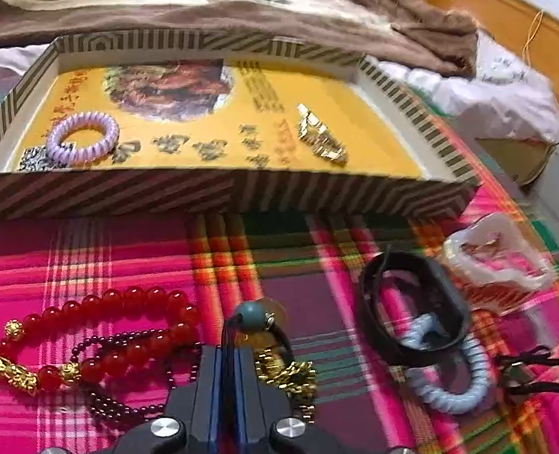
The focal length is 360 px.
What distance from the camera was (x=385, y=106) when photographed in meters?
0.338

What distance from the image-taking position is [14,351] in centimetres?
11.3

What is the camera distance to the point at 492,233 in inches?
7.57

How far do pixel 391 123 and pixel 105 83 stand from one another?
26.5 cm

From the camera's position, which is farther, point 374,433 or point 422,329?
point 422,329

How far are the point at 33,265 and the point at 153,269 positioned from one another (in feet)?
0.203

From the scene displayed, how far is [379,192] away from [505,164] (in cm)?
88.5

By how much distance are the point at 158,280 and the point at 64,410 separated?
2.86 inches

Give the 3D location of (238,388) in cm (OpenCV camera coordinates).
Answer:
(-1.1, 4.5, 9.4)

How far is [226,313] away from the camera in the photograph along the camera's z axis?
15.5 centimetres

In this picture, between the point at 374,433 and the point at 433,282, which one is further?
the point at 433,282

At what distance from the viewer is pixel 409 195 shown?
21.6cm

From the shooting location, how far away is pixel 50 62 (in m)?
0.261

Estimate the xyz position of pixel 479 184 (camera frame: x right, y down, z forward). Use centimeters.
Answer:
(14.2, -3.3, 22.7)

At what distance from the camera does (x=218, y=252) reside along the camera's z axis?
179 mm

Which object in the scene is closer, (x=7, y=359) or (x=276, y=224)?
(x=7, y=359)

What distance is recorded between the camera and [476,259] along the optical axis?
184 millimetres

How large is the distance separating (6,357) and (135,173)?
3.97 inches

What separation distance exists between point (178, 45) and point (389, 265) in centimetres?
29.1

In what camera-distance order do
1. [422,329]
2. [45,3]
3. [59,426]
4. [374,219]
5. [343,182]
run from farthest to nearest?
[45,3], [374,219], [343,182], [422,329], [59,426]

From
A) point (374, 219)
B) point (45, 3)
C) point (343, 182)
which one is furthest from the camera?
point (45, 3)

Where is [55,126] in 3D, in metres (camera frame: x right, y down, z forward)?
(-0.150, -0.073, 0.207)

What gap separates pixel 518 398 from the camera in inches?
6.01
